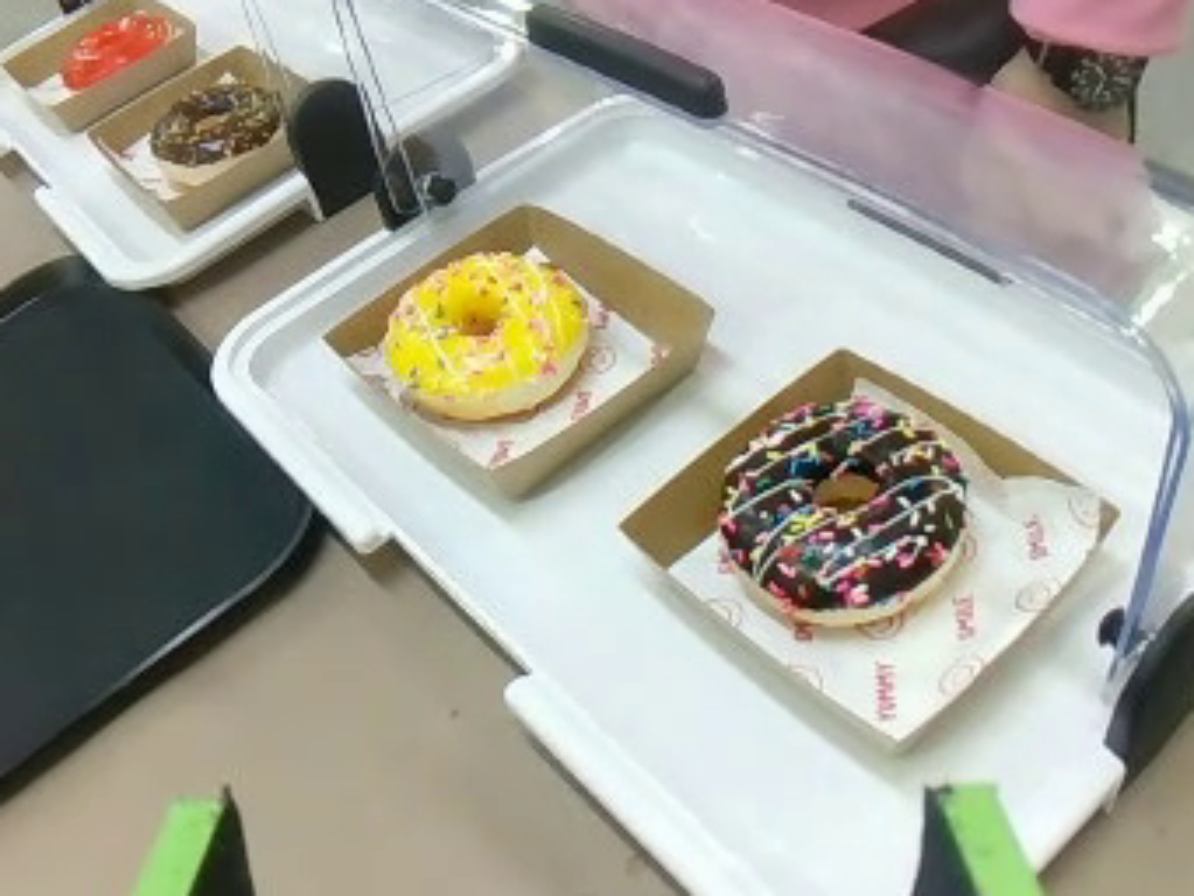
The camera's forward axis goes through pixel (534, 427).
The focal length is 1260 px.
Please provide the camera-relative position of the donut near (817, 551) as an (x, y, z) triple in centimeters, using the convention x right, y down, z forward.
10.1, 4.3, 43.9
